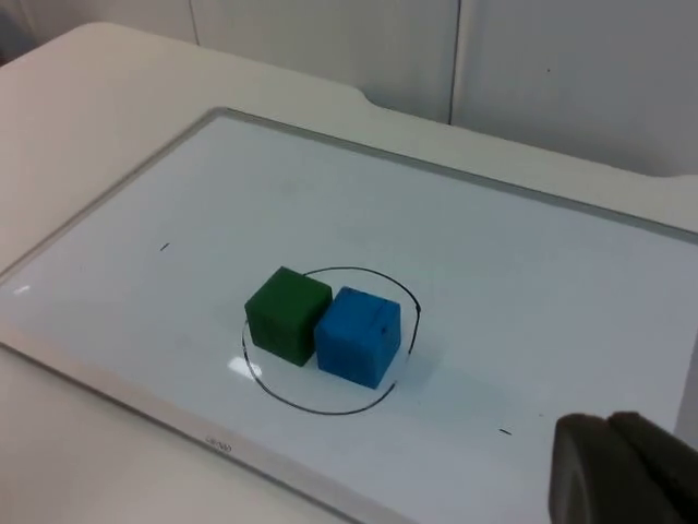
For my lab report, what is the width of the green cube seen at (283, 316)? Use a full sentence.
The estimated width of the green cube seen at (283, 316) is 5 cm.
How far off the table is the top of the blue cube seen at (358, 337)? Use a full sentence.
The top of the blue cube seen at (358, 337) is 6 cm above the table.
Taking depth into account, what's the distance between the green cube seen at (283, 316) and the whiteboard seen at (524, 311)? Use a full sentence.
The straight-line distance between the green cube seen at (283, 316) and the whiteboard seen at (524, 311) is 20 cm.
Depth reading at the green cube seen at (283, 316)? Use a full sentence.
Measured from the camera, the green cube seen at (283, 316) is 49 cm away.
